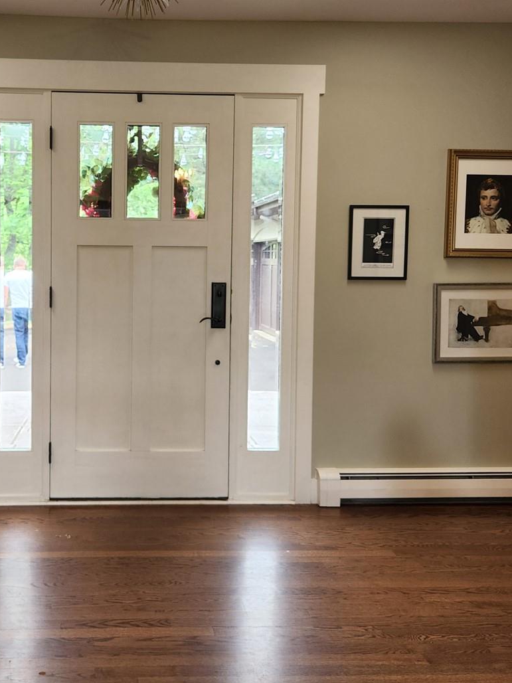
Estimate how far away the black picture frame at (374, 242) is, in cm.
356.9
